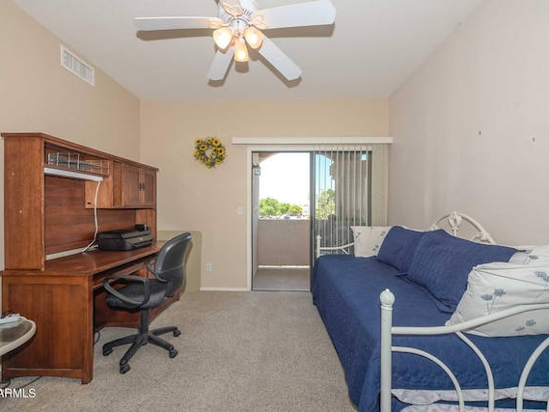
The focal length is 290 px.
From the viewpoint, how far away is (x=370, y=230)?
3289 millimetres

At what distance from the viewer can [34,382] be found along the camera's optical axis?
6.21ft

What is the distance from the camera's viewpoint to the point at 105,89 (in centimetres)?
316

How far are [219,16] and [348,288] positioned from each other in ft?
6.34

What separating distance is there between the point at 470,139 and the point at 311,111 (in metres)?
2.16

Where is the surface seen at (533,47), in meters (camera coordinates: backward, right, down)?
(-1.60, 1.44, -0.88)

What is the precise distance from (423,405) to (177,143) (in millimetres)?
3799

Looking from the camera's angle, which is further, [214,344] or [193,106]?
[193,106]

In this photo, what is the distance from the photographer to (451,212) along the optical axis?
2.43 m

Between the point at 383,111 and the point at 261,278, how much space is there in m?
3.13

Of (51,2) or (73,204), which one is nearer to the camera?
(51,2)

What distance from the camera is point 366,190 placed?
3879mm

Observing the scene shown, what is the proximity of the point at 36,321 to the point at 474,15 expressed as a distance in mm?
3723

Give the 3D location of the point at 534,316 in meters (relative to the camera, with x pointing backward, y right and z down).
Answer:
(-1.17, 1.06, 0.45)

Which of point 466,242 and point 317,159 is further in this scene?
point 317,159

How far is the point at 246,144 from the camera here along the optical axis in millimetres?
3906

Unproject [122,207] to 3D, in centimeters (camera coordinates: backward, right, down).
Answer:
(-278, -148, 2)

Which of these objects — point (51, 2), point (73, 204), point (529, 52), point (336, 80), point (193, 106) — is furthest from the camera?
point (193, 106)

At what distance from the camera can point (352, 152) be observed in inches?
153

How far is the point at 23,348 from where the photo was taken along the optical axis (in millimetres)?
1890

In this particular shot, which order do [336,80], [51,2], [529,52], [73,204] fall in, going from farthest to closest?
[336,80], [73,204], [51,2], [529,52]

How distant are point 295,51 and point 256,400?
283 centimetres

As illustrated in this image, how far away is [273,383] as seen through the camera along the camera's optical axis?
1904 mm
